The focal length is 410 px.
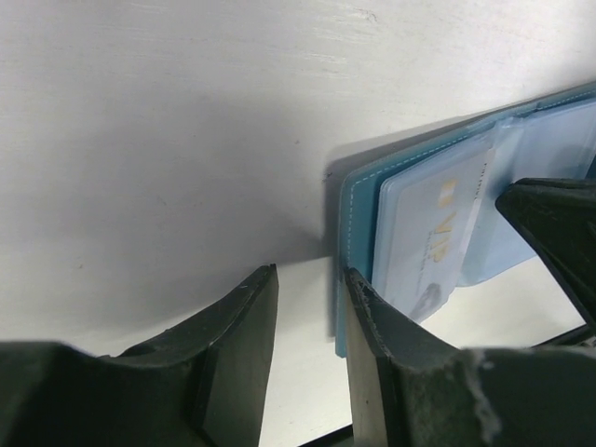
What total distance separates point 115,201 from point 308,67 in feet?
0.208

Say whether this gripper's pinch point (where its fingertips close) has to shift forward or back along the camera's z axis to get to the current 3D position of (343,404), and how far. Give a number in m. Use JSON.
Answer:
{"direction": "forward", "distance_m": 0.099}

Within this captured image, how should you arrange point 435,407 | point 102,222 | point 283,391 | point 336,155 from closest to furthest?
point 435,407 < point 102,222 < point 336,155 < point 283,391

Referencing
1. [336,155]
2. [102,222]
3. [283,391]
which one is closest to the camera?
[102,222]

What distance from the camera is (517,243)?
0.210m

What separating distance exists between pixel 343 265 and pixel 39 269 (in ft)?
0.320

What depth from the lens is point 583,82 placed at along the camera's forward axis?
17.3 cm

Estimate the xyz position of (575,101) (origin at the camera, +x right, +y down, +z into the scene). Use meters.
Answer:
(0.125, -0.055, 0.174)

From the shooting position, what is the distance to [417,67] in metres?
0.128

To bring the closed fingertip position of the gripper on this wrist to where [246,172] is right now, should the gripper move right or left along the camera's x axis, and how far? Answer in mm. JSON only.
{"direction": "left", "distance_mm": 20}

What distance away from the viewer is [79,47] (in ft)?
0.286

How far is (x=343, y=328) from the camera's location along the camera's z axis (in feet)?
0.593

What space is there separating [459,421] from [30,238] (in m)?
0.110

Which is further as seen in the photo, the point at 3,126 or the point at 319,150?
the point at 319,150

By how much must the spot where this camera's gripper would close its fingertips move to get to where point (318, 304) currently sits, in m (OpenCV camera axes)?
(0.004, 0.017, 0.027)

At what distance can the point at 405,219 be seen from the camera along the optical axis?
0.491ft

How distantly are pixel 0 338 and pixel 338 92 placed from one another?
119 millimetres

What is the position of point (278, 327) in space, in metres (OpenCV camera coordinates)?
(-0.008, 0.044, 0.173)

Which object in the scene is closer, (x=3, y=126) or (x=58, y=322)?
(x=3, y=126)

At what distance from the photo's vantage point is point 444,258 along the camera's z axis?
182mm

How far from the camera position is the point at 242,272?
5.70 inches

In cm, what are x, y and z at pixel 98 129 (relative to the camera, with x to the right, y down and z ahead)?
(-4.7, -2.2, 9.8)

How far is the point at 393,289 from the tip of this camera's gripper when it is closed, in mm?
43

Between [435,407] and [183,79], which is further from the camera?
[183,79]

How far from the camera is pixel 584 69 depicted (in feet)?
0.553

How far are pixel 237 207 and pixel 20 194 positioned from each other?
2.16 inches

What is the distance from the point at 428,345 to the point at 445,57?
9.9cm
